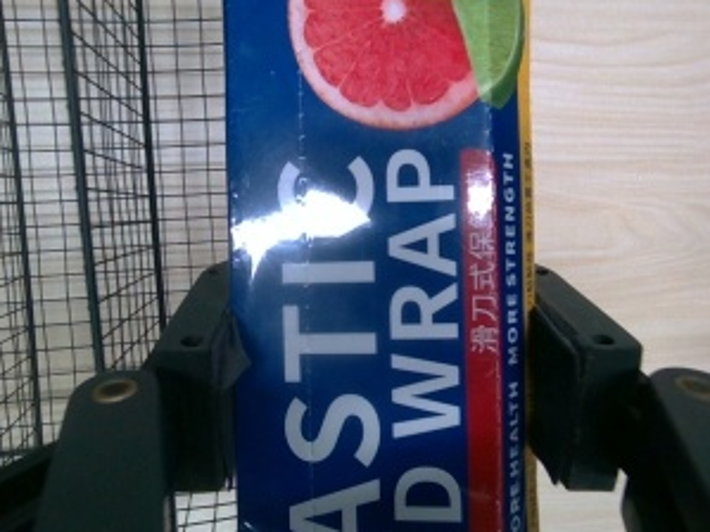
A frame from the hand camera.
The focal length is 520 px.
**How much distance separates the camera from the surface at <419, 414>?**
8 centimeters

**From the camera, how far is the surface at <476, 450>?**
8 centimeters

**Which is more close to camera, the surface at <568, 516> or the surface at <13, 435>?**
The surface at <13, 435>

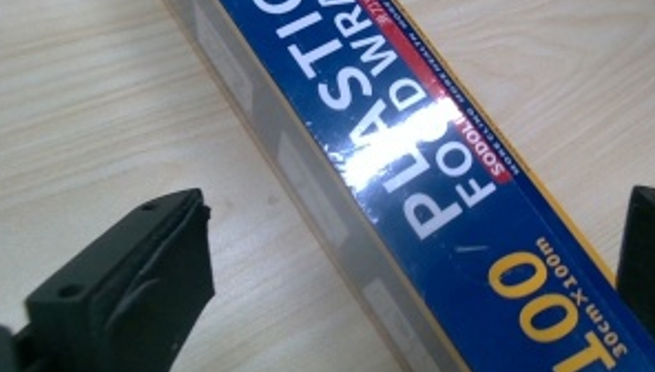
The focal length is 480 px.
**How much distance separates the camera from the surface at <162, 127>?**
17 centimeters

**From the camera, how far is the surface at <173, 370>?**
15 centimeters

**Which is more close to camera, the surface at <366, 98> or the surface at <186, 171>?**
The surface at <366, 98>

